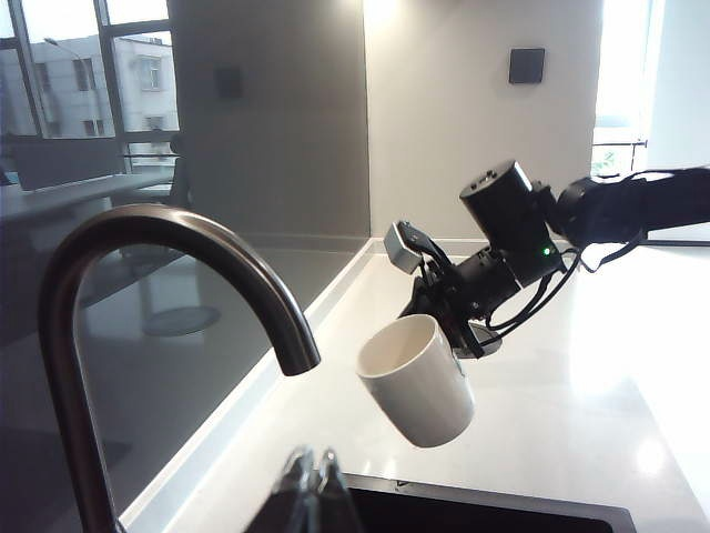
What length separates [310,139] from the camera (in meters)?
1.087

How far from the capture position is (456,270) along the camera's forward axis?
1.701 ft

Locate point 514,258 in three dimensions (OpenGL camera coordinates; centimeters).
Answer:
(14.9, 1.0, -50.0)

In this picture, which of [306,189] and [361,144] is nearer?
[306,189]

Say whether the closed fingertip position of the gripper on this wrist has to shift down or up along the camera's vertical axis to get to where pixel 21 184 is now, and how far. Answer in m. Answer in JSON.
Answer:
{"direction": "up", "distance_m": 0.109}

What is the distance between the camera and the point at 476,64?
1.424 metres

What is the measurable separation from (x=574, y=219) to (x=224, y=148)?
0.508m

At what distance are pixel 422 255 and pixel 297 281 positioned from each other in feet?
1.886

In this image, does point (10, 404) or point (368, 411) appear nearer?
point (10, 404)

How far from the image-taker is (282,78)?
94.0 cm

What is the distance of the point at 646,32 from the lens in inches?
106.73

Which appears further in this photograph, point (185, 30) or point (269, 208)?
point (269, 208)

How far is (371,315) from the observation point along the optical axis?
3.855 feet

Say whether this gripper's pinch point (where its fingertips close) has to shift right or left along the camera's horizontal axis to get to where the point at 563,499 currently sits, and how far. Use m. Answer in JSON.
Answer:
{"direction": "right", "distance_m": 0.242}

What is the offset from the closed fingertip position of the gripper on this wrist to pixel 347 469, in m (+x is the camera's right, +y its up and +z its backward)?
(-0.013, -0.227, -0.569)

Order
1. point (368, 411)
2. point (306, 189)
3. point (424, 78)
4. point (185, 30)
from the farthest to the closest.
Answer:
point (424, 78) → point (306, 189) → point (368, 411) → point (185, 30)

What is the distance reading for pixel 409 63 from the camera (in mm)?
1450

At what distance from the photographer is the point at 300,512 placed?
0.083m

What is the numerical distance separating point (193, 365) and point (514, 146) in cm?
114.8

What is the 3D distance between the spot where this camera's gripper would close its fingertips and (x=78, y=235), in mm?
275

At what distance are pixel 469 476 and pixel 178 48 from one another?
2.138 feet

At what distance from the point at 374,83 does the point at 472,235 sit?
0.545 m

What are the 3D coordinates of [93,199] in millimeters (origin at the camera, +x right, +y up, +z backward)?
(-274, 69, -513)

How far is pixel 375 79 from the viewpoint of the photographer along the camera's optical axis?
58.15 inches

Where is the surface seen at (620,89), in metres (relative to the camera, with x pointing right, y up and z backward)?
(1.429, 0.994, -2.823)

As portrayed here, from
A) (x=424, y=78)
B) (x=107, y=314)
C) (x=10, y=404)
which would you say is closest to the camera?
(x=10, y=404)

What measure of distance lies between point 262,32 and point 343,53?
0.479m
